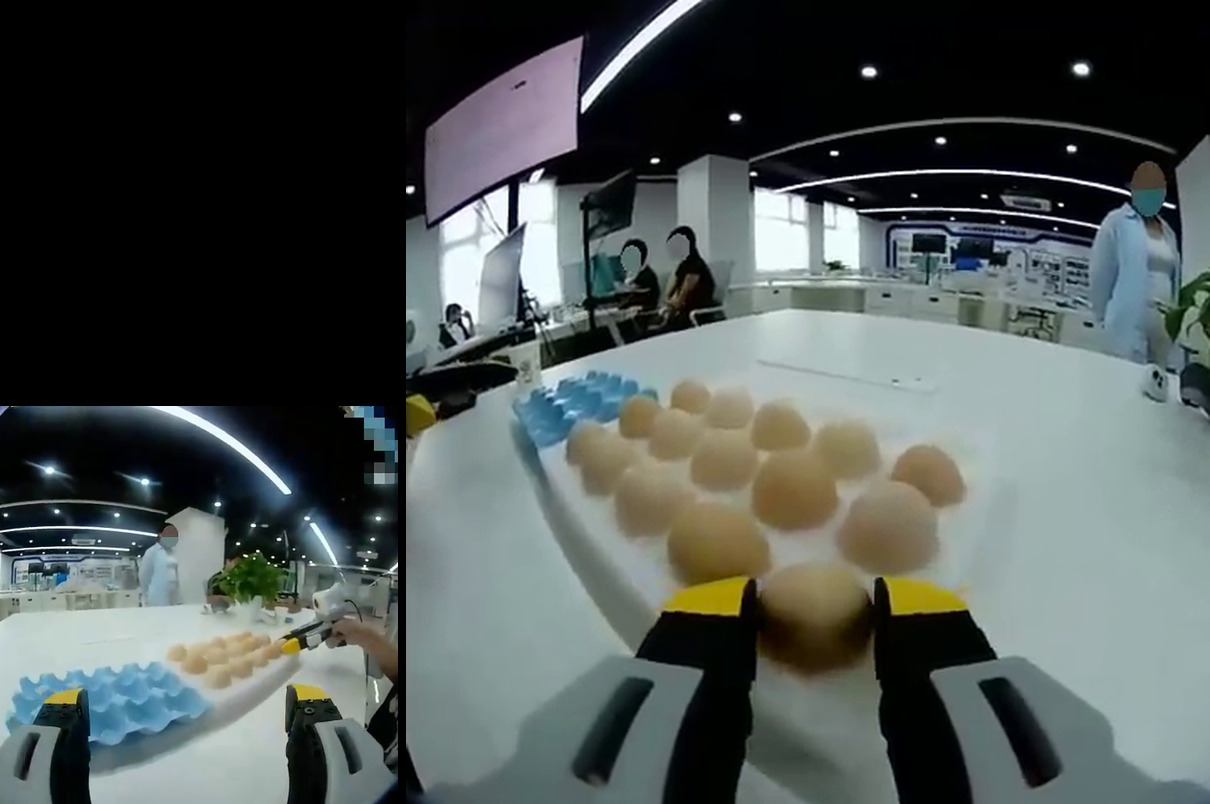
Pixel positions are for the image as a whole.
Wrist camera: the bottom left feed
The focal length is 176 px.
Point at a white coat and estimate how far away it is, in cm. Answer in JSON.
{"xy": [158, 572], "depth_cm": 178.5}
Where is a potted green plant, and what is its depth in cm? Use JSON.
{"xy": [251, 578], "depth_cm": 76.1}
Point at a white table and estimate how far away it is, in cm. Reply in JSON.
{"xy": [60, 642], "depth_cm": 40.2}
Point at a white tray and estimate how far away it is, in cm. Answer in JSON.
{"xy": [264, 681], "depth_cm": 23.3}
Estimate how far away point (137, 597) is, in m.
2.77
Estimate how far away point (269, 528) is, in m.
3.95
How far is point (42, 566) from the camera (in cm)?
400.0
